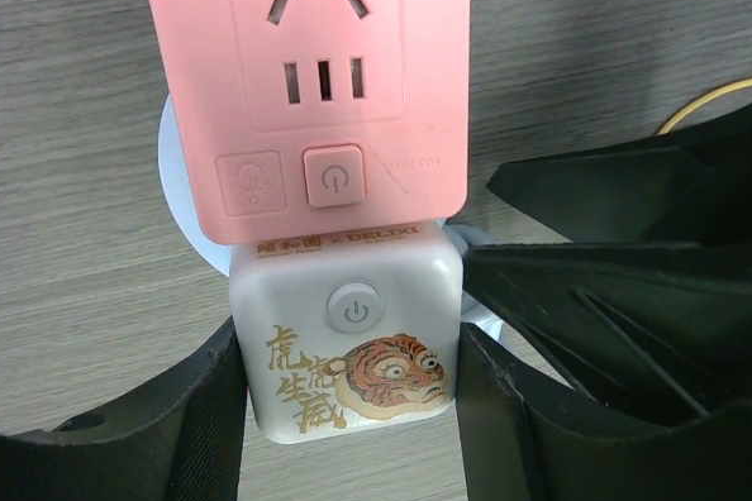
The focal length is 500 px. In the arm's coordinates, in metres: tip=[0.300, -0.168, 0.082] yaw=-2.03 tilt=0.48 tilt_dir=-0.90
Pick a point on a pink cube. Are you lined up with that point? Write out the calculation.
Pink cube: pixel (314, 87)
Where the gripper would land: (360, 327)
Error right in the image ≈ -0.013 m
Error up in the image ≈ 0.072 m
Image right, in the arm's axes = (cos(yaw), sin(yaw)) = (cos(-2.03), sin(-2.03)) = (-0.443, -0.896)
Image up, in the arm's axes = (-sin(yaw), cos(yaw)) = (0.896, -0.443)
Move = error right × image right + error up × image up = -0.013 × (-0.443, -0.896) + 0.072 × (0.896, -0.443) = (0.070, -0.020) m
Target = tip + move = (0.300, -0.168) + (0.070, -0.020) = (0.370, -0.188) m
Distance to move = √(0.070² + (-0.020)²) = 0.073 m
Lined up (within 0.02 m)? 0.073 ≥ 0.02, so no
